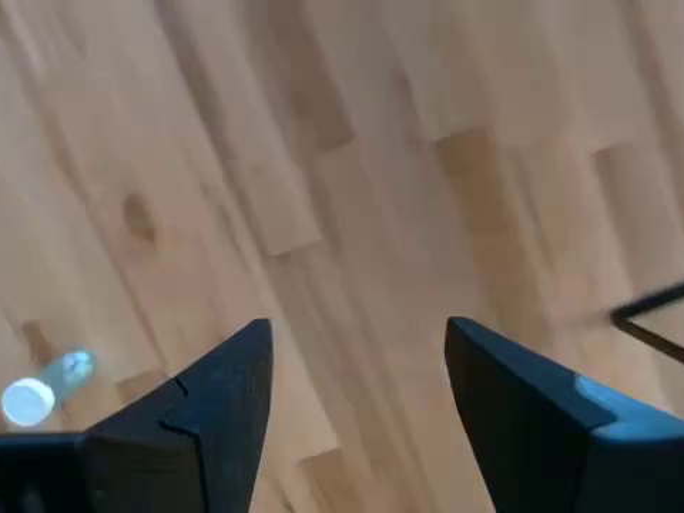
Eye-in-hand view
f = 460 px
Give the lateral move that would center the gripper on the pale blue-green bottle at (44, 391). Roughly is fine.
Roughly 17 centimetres left.
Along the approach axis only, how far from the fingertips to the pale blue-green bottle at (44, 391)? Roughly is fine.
The pale blue-green bottle at (44, 391) is 13 centimetres ahead.
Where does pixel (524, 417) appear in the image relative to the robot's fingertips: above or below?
Pixel (524, 417) appears below the robot's fingertips in the image.
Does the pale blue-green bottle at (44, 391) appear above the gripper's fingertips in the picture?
No.
